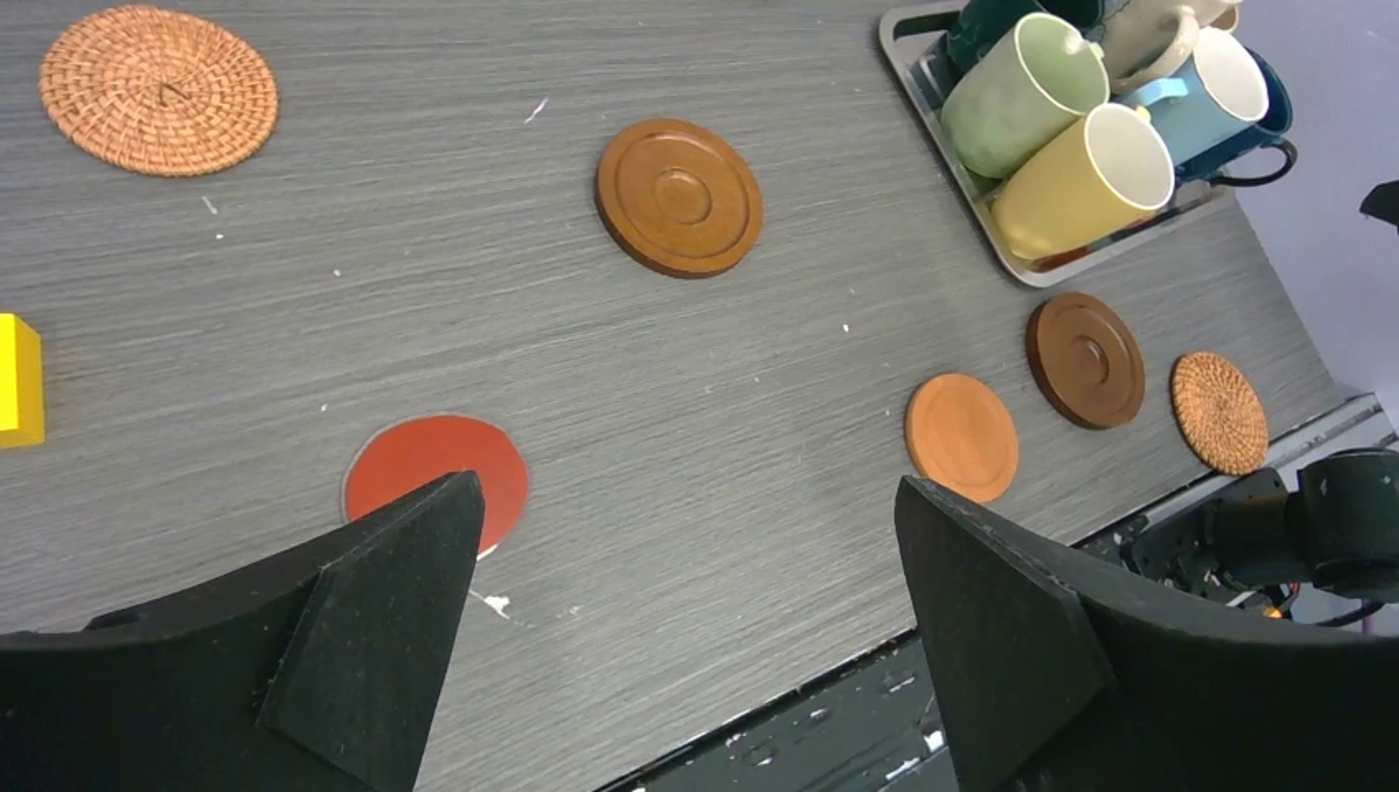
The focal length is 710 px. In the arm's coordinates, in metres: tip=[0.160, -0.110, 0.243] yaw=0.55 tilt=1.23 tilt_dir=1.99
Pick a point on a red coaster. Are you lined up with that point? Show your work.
Red coaster: at (434, 446)
Going straight down, the gripper lands at: (525, 580)
Gap right in the image ≈ -0.050 m
Gap up in the image ≈ 0.064 m
Image right, in the arm's axes = (cos(yaw), sin(yaw)) = (cos(0.55), sin(0.55)) = (0.853, 0.523)
Image up, in the arm's axes = (-sin(yaw), cos(yaw)) = (-0.523, 0.853)
Move = gap right × image right + gap up × image up = -0.050 × (0.853, 0.523) + 0.064 × (-0.523, 0.853) = (-0.076, 0.028) m
Target = tip + move = (0.160, -0.110) + (-0.076, 0.028) = (0.084, -0.082) m
Length of the move = √((-0.076)² + 0.028²) = 0.081 m
Lined up (within 0.02 m)? 0.081 ≥ 0.02, so no
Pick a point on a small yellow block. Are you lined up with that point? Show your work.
Small yellow block: at (22, 363)
Going straight down, the gripper lands at: (525, 580)
Gap right in the image ≈ -0.214 m
Gap up in the image ≈ 0.079 m
Image right, in the arm's axes = (cos(yaw), sin(yaw)) = (cos(0.55), sin(0.55)) = (0.853, 0.523)
Image up, in the arm's axes = (-sin(yaw), cos(yaw)) = (-0.523, 0.853)
Move = gap right × image right + gap up × image up = -0.214 × (0.853, 0.523) + 0.079 × (-0.523, 0.853) = (-0.224, -0.045) m
Target = tip + move = (0.160, -0.110) + (-0.224, -0.045) = (-0.064, -0.155) m
Length of the move = √((-0.224)² + (-0.045)²) = 0.228 m
Lined up (within 0.02 m)? 0.228 ≥ 0.02, so no
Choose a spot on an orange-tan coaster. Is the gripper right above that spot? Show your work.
Orange-tan coaster: at (959, 428)
Going straight down, the gripper lands at: (525, 580)
Gap right in the image ≈ 0.280 m
Gap up in the image ≈ 0.106 m
Image right, in the arm's axes = (cos(yaw), sin(yaw)) = (cos(0.55), sin(0.55)) = (0.853, 0.523)
Image up, in the arm's axes = (-sin(yaw), cos(yaw)) = (-0.523, 0.853)
Move = gap right × image right + gap up × image up = 0.280 × (0.853, 0.523) + 0.106 × (-0.523, 0.853) = (0.183, 0.237) m
Target = tip + move = (0.160, -0.110) + (0.183, 0.237) = (0.343, 0.127) m
Length of the move = √(0.183² + 0.237²) = 0.299 m
Lined up (within 0.02 m)? 0.299 ≥ 0.02, so no
